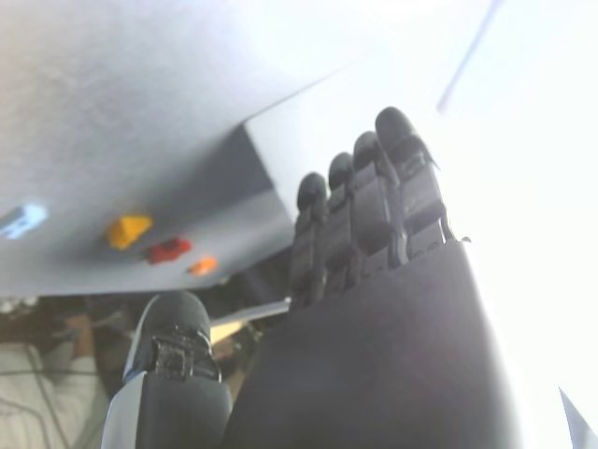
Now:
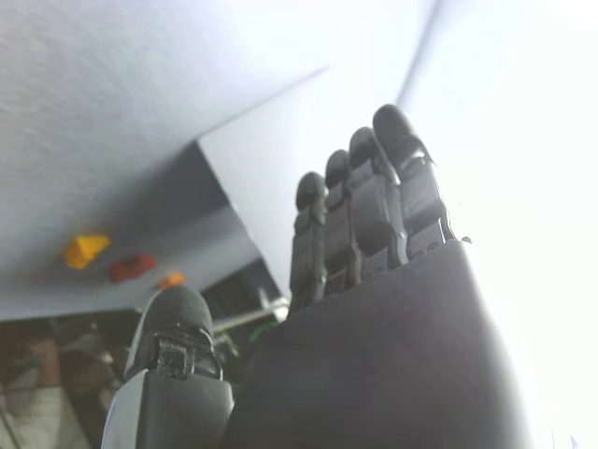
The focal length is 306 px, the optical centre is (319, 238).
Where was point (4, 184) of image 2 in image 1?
[59, 162]
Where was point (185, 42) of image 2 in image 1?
[244, 18]
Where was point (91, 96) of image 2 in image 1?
[148, 74]
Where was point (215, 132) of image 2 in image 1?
[262, 115]
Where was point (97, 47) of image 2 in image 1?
[159, 21]
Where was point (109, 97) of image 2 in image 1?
[166, 76]
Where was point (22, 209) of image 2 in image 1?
[75, 187]
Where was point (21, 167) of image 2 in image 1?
[77, 145]
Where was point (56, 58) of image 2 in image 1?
[119, 32]
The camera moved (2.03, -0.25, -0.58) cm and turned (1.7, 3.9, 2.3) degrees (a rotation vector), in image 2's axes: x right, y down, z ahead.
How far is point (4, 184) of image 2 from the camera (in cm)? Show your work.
Same point in image 1: (59, 162)
Lens distortion: too large to triangulate
Depth ≈ 20.4 cm
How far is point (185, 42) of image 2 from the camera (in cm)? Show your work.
Same point in image 1: (244, 18)
Lens distortion: small
With the camera's turn undone = (244, 18) rotated by (-1.7, -3.9, -2.3) degrees = (215, 31)
Shift in x = 215 − 185 = 30 px
Pixels from centre = 215 − 319 = -104 px
Depth = (focal length × move right − pixels from centre × move ahead) / shift = (306 × 2.03 − (-104) × (-0.58)) / 30 = (621.18 − 60.32) / 30 = 560.86 / 30 = 18.7 cm
